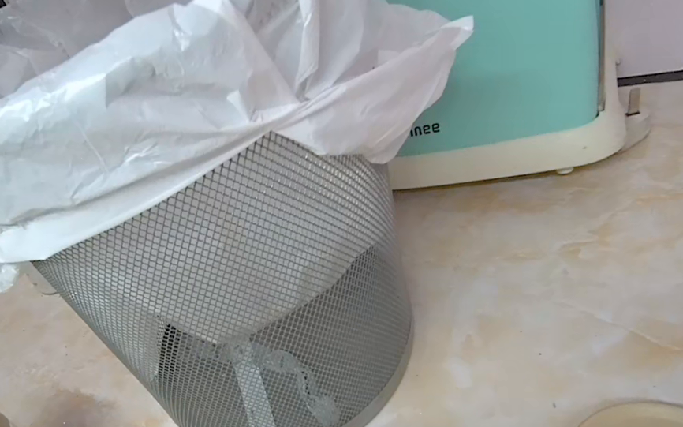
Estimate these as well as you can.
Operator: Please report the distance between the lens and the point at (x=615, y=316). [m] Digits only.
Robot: 0.406
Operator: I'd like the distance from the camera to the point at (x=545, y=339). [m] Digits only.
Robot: 0.403
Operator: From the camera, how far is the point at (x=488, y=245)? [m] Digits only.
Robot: 0.480
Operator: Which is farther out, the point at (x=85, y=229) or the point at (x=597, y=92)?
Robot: point at (x=597, y=92)
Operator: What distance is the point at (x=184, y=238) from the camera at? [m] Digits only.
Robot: 0.234
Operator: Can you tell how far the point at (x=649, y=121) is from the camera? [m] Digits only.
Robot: 0.527
